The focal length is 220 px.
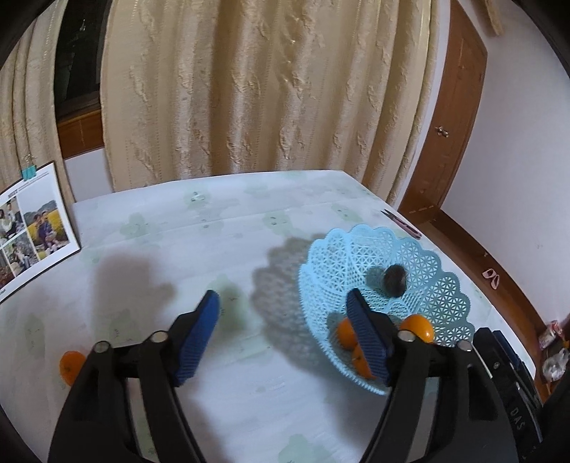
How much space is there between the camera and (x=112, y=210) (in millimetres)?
291

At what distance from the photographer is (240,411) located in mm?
137

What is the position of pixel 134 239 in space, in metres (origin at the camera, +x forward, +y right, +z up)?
(0.265, -0.213, -0.007)

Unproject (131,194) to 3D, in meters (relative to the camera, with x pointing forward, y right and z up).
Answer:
(0.312, -0.264, 0.071)

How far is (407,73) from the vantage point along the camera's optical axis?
0.582m

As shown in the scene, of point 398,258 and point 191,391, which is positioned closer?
point 191,391

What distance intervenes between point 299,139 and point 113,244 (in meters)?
0.673

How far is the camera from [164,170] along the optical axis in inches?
20.46

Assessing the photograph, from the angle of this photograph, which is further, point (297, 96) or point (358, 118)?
point (358, 118)

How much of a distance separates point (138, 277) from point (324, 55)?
77.5cm

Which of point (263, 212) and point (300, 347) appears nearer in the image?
point (300, 347)

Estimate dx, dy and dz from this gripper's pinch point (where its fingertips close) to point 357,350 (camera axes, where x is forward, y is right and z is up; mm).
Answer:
(29, 63, -63)

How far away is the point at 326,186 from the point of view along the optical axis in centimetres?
46.9

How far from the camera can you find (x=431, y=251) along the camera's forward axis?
0.247 metres

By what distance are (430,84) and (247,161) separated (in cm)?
87.2

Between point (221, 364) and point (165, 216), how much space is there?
0.806 feet

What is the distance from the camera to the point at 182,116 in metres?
0.410

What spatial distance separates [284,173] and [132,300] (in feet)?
1.238

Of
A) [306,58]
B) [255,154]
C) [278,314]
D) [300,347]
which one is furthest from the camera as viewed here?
[255,154]

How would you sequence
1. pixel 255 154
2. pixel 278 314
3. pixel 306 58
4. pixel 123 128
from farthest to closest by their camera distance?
pixel 255 154 → pixel 306 58 → pixel 123 128 → pixel 278 314

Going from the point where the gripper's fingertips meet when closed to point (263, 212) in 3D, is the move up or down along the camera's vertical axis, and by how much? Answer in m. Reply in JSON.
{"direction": "up", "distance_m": 0.072}

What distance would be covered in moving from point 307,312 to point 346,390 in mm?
92

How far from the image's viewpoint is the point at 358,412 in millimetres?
141

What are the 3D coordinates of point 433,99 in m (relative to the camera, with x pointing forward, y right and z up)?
(0.923, 0.937, 0.841)

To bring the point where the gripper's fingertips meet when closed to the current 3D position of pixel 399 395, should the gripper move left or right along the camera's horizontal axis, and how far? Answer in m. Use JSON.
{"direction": "right", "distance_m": 0.033}

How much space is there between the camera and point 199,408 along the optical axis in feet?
0.430

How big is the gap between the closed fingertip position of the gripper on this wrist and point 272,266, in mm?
143
